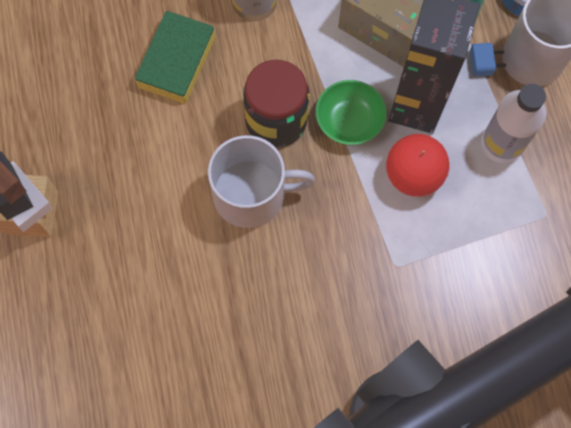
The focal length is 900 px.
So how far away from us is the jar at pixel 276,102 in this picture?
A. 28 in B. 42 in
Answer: B. 42 in
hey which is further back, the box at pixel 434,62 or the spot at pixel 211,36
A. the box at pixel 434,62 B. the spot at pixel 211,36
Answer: B. the spot at pixel 211,36
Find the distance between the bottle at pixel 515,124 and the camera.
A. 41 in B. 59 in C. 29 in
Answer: A. 41 in
